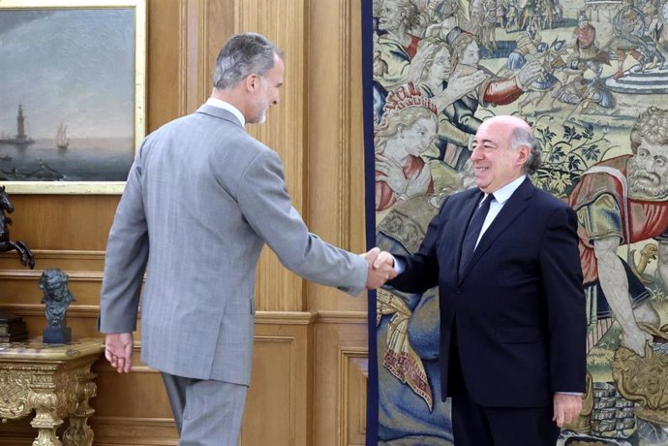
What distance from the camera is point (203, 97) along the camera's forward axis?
4773 mm

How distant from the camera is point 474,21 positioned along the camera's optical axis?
173 inches

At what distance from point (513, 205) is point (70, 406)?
8.24 feet

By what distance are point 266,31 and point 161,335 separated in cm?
217

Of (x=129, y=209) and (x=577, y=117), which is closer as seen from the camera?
(x=129, y=209)

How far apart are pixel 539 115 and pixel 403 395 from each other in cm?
152

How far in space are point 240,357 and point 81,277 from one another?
2262mm

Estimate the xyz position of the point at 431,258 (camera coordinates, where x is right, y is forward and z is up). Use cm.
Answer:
(40, 374, -15)

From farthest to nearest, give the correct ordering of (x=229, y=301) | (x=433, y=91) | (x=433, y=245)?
(x=433, y=91), (x=433, y=245), (x=229, y=301)

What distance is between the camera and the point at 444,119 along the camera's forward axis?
445cm

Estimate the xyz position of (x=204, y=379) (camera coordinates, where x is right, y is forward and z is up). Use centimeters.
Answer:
(-41, 287, -49)

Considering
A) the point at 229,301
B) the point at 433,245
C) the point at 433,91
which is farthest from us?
the point at 433,91

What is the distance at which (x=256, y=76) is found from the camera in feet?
10.0

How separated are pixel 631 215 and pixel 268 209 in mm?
2141

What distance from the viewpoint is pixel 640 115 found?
428 centimetres

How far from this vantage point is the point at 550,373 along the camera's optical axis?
10.4 ft

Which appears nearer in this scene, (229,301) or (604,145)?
(229,301)

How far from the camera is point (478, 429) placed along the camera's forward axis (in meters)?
3.32

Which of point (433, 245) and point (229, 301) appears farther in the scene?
point (433, 245)

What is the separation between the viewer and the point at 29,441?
16.2 ft

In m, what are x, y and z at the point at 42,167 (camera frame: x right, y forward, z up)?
(-1.59, 4.93, 0.30)

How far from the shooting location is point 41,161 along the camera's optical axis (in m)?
4.93

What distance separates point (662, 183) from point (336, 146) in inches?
62.6
